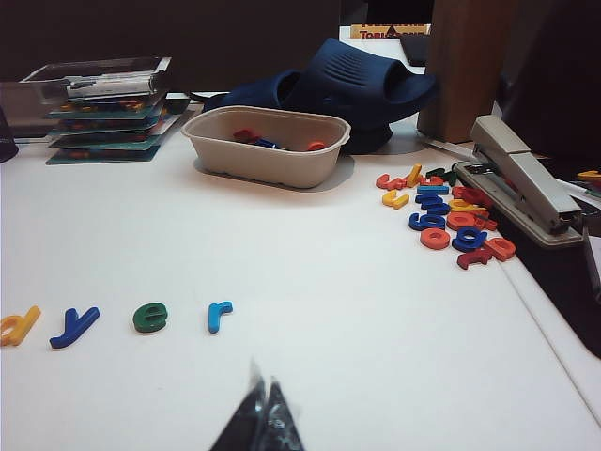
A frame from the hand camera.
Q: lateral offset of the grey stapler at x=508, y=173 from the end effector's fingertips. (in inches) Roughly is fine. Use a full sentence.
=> The lateral shift required before the jaws line up with the grey stapler at x=508, y=173 is 8 inches to the right.
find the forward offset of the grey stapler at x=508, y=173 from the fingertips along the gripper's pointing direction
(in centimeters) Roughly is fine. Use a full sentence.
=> Counting only the direction the gripper points, the grey stapler at x=508, y=173 is ahead of the jaw tips by 31 centimeters.
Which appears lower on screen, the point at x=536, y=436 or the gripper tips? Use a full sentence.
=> The point at x=536, y=436 is lower in the image.
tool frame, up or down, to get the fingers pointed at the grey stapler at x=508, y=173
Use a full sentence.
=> For pointing at the grey stapler at x=508, y=173, the required vertical shift in gripper coordinates is down.
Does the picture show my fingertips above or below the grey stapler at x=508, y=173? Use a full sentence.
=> The fingertips appear below the grey stapler at x=508, y=173 in the picture.
